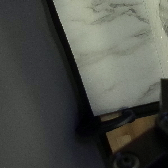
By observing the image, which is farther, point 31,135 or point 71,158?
point 71,158

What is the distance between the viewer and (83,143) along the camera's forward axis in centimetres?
60.1

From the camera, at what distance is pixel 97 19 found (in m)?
0.53

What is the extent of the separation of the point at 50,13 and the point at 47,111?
0.18 m

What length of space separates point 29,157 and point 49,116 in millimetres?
84

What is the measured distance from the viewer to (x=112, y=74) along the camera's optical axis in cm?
56.6

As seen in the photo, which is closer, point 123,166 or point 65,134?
point 123,166

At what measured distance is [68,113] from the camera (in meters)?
0.56

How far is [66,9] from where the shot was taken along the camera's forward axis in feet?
1.77

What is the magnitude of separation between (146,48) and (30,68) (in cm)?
20.5

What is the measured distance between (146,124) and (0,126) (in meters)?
0.30

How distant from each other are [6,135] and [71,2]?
25.5cm

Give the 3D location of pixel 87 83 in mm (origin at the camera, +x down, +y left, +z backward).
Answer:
(0, -8, -585)

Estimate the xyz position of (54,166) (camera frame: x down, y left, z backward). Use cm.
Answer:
(12.9, 4.4, -48.8)

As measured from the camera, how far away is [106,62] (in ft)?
1.83

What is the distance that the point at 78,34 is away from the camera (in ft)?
1.81

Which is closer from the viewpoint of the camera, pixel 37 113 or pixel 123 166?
pixel 123 166

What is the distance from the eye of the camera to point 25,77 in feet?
1.51

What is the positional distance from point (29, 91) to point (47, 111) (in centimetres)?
5.2

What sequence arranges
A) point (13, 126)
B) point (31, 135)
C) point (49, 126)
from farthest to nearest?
point (49, 126), point (31, 135), point (13, 126)

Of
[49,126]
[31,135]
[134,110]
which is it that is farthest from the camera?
[134,110]

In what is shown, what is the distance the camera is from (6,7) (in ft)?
1.47

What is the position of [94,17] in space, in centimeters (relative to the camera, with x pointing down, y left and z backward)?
(-12.0, -1.9, -53.1)
